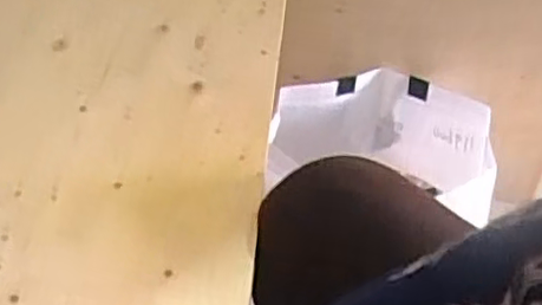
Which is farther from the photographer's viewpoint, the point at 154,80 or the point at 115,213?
the point at 154,80

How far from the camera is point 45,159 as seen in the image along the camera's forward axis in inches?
23.76

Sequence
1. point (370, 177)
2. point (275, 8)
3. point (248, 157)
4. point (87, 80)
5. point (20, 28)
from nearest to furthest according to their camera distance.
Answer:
1. point (370, 177)
2. point (248, 157)
3. point (87, 80)
4. point (20, 28)
5. point (275, 8)

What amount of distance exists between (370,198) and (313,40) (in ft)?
1.810

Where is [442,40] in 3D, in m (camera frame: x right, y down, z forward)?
(0.244, -0.160, 1.063)

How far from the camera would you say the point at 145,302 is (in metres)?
0.508

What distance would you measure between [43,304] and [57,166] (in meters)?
0.139

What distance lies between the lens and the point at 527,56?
1.068 m

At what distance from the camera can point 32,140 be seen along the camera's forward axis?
62.5 centimetres

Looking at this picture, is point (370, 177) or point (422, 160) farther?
point (422, 160)

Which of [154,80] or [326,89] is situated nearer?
[154,80]

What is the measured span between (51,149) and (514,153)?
0.795 meters

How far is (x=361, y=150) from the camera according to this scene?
3.719 ft

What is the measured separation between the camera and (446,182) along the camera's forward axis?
1.117m

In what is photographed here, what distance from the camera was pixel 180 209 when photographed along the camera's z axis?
0.580 meters

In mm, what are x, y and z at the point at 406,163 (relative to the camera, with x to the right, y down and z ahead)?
(206, 17, 1128)

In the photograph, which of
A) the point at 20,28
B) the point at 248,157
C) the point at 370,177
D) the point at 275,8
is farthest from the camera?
the point at 275,8

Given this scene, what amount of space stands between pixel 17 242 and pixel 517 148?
2.805ft

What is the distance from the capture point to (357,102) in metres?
1.060

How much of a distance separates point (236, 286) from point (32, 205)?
182 mm

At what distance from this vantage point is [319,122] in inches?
41.63

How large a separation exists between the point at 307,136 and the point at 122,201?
1.719ft

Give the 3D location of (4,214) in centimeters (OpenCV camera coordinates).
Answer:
(-21.1, 4.9, 56.0)
